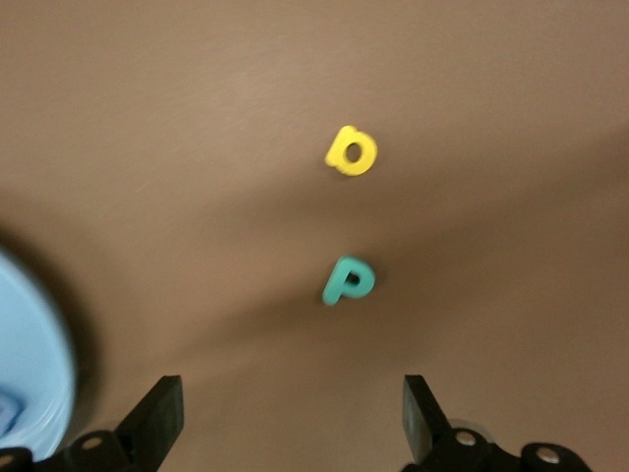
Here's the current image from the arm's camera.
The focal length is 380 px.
1. Using the usual image convention with the origin at the top-left corner, which has a greater row index: the yellow letter seen at [348, 137] or the teal letter seen at [352, 279]?
Options: the teal letter | the yellow letter
the teal letter
2. If each object's y is its pixel distance from the top edge of the image, which is nearer zero, the teal letter seen at [352, 279] or the yellow letter seen at [348, 137]?
Options: the yellow letter | the teal letter
the yellow letter
